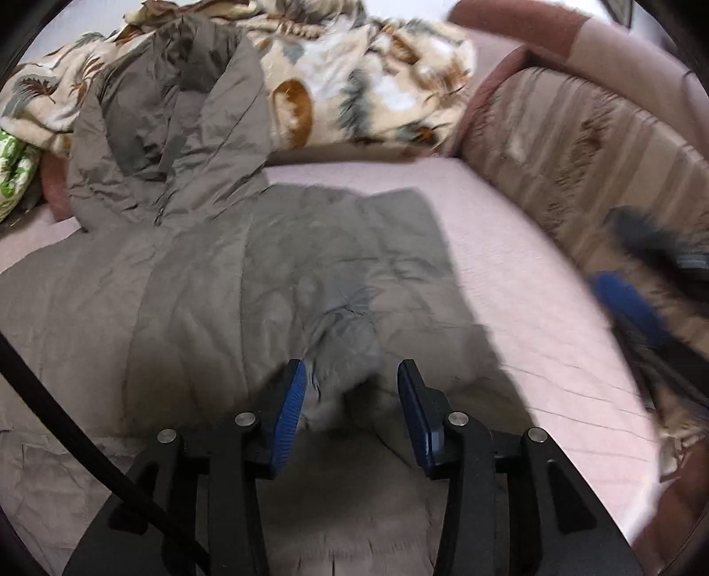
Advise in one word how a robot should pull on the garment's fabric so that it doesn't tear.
Gently
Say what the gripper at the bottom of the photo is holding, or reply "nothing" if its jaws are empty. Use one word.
Nothing
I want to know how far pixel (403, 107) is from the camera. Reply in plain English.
Judging by eye, pixel (403, 107) is 365 millimetres from the camera.
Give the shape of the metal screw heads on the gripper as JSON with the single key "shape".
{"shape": "round"}
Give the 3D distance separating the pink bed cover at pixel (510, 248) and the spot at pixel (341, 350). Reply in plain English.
A string stretched from the pink bed cover at pixel (510, 248) to the spot at pixel (341, 350) would measure 320 millimetres.
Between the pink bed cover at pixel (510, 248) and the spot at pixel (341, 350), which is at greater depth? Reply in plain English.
Comparing the pink bed cover at pixel (510, 248) with the spot at pixel (341, 350), the object at greater depth is the pink bed cover.
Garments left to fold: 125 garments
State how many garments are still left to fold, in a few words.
125 garments
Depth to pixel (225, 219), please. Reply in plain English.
The camera sees pixel (225, 219) at a depth of 229 millimetres.
